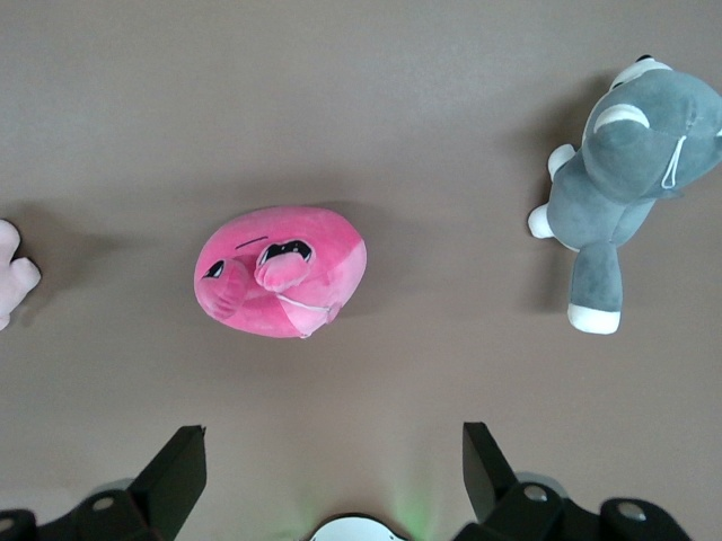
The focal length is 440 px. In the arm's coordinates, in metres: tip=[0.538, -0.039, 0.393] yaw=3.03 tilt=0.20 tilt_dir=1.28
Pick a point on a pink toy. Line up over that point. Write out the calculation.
Pink toy: pixel (276, 273)
Where the gripper would land: (362, 222)
Gap right in the picture: about -0.068 m
Gap up in the picture: about -0.006 m
Picture right, in the arm's axes = (cos(yaw), sin(yaw)) = (cos(3.03), sin(3.03)) = (-0.994, 0.111)
Picture up, in the arm's axes = (-sin(yaw), cos(yaw)) = (-0.111, -0.994)
Move = gap right * picture right + gap up * picture up = -0.068 * (-0.994, 0.111) + (-0.006) * (-0.111, -0.994) = (0.068, -0.002) m
New position = tip + move = (0.538, -0.039) + (0.068, -0.002) = (0.606, -0.041) m
Distance to move = sqrt(0.068^2 + (-0.002)^2) = 0.068 m
Lined up to begin with (within 0.02 m)? 0.068 >= 0.02, so no
